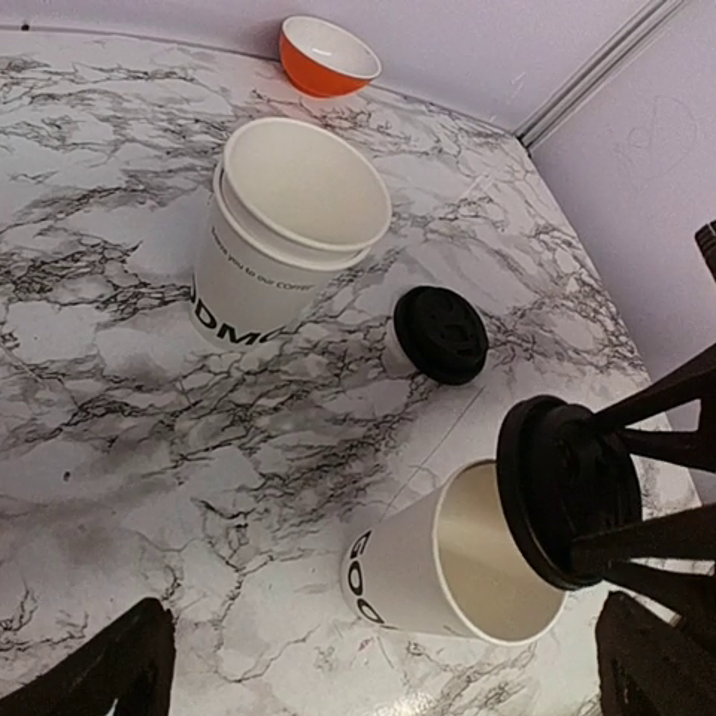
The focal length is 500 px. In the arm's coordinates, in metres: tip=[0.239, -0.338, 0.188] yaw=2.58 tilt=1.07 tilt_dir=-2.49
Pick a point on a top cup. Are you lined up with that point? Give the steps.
Top cup: at (312, 193)
Going straight down, the gripper lands at: (197, 624)
Error right in the image ≈ 0.008 m
Error up in the image ≈ 0.215 m
Image right, in the arm's axes = (cos(yaw), sin(yaw)) = (cos(2.58), sin(2.58)) = (-0.846, 0.533)
Image up, in the arm's axes = (-sin(yaw), cos(yaw)) = (-0.533, -0.846)
Move = error right × image right + error up × image up = 0.008 × (-0.846, 0.533) + 0.215 × (-0.533, -0.846) = (-0.121, -0.178) m
Target = tip + move = (0.239, -0.338) + (-0.121, -0.178) = (0.118, -0.516) m
Length of the move = √((-0.121)² + (-0.178)²) = 0.215 m
Lined up (within 0.02 m)? 0.215 ≥ 0.02, so no
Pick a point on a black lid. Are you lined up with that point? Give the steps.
Black lid: at (440, 331)
Going straight down, the gripper lands at: (197, 624)
Error right in the image ≈ 0.154 m
Error up in the image ≈ 0.220 m
Image right, in the arm's axes = (cos(yaw), sin(yaw)) = (cos(2.58), sin(2.58)) = (-0.846, 0.533)
Image up, in the arm's axes = (-sin(yaw), cos(yaw)) = (-0.533, -0.846)
Move = error right × image right + error up × image up = 0.154 × (-0.846, 0.533) + 0.220 × (-0.533, -0.846) = (-0.248, -0.104) m
Target = tip + move = (0.239, -0.338) + (-0.248, -0.104) = (-0.009, -0.442) m
Length of the move = √((-0.248)² + (-0.104)²) = 0.269 m
Lined up (within 0.02 m)? 0.269 ≥ 0.02, so no
